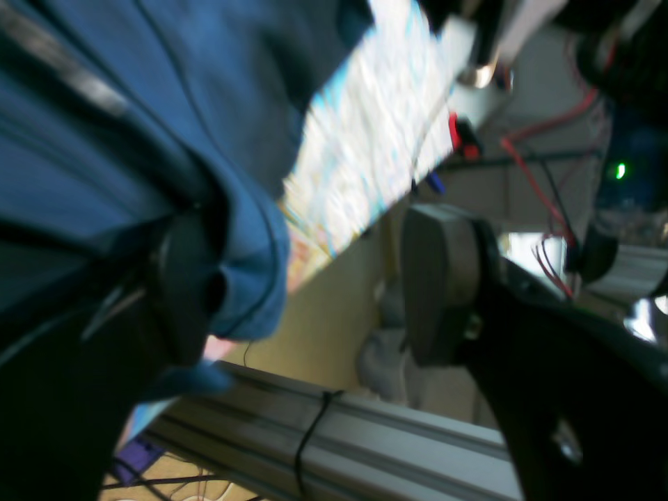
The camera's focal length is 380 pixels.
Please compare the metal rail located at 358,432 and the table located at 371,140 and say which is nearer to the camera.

the metal rail

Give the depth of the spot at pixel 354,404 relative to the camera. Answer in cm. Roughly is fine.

25 centimetres

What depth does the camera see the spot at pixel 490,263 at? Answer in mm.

81 millimetres

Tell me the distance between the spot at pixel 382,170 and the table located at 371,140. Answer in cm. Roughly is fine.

3 centimetres

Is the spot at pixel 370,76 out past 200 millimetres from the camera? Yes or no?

yes

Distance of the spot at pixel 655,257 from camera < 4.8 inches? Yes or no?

no

